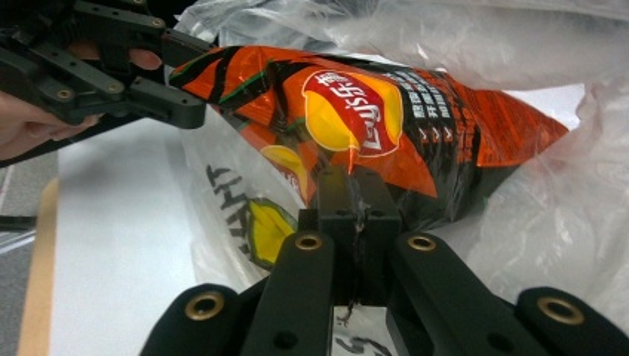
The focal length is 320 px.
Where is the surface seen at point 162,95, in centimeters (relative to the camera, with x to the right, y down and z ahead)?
(-8.3, -4.5, 17.5)

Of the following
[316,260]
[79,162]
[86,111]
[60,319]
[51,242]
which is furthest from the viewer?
[79,162]

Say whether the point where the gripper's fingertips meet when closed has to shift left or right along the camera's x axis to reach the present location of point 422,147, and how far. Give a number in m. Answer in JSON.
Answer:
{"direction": "right", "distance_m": 0.044}

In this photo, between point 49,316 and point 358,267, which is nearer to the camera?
point 358,267

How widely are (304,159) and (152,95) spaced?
93 millimetres

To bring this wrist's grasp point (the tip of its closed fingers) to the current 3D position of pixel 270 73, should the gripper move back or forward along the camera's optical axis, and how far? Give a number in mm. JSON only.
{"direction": "forward", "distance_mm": 55}

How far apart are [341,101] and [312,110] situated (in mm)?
15

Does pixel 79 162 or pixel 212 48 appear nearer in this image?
pixel 212 48

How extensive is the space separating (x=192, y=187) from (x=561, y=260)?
0.267 m

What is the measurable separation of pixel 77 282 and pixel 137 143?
0.472 ft

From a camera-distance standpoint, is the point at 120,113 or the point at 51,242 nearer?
the point at 120,113

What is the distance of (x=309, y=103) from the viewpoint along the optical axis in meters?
0.155

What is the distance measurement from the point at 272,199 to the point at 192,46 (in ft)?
0.373

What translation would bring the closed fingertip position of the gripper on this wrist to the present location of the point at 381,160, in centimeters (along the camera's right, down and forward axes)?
(2.2, -1.4, 3.2)

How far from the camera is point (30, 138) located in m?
0.207

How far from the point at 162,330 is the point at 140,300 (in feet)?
0.619

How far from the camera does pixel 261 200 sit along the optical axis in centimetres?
23.3

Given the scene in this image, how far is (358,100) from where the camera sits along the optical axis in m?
0.151

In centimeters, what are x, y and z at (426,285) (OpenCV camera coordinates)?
(2.1, 2.0, 6.0)

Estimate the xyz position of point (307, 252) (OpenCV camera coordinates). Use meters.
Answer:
(-0.001, 0.016, 0.070)

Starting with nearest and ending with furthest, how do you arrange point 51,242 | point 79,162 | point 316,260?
point 316,260
point 51,242
point 79,162

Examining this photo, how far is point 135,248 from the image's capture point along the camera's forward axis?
238mm

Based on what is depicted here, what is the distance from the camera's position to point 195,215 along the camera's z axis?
25.1cm

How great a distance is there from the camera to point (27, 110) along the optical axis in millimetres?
180

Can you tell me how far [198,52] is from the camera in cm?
20.7

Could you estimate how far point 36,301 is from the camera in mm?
223

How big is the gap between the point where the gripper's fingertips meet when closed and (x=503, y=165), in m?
0.122
